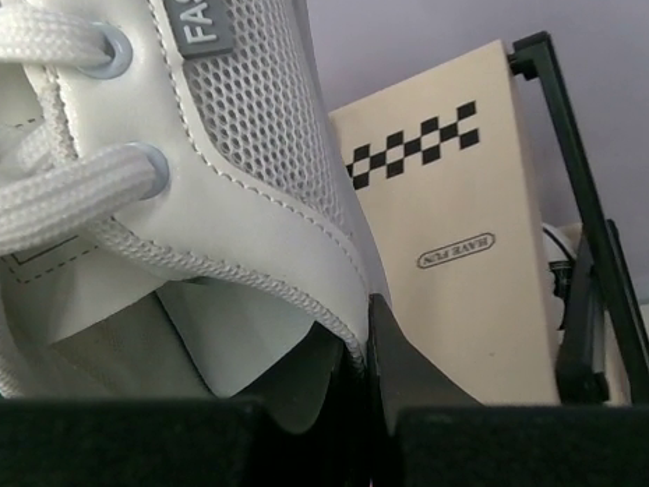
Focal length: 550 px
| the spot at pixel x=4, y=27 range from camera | 8.6 centimeters |
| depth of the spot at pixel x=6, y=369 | 10.6 centimeters |
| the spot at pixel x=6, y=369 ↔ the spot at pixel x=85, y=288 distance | 2.0 centimeters |
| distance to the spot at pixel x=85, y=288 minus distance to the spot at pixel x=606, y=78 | -31.8 centimeters |
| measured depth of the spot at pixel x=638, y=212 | 54.3 centimeters |
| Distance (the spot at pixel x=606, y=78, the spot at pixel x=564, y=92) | 14.8 centimeters |
